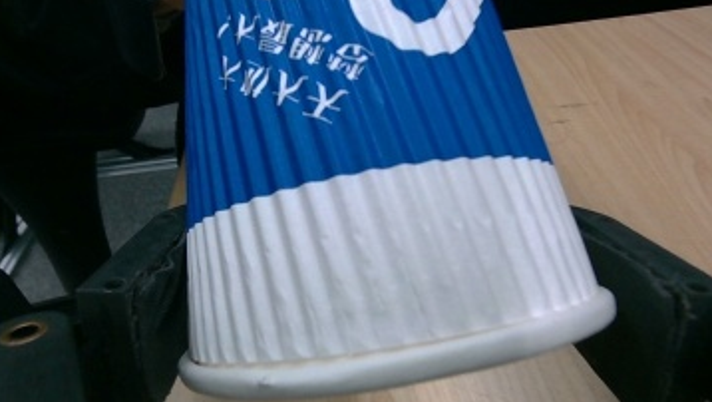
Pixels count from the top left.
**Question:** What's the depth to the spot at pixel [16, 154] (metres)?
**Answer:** about 0.335 metres

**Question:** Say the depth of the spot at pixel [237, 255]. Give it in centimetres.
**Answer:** about 6.0 centimetres

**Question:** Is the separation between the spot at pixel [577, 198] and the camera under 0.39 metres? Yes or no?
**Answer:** yes

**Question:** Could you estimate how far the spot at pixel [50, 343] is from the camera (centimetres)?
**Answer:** about 5.7 centimetres

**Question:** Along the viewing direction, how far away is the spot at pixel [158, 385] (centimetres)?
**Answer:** about 6.7 centimetres

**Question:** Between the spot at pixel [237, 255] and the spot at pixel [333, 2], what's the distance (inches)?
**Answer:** about 1.5 inches

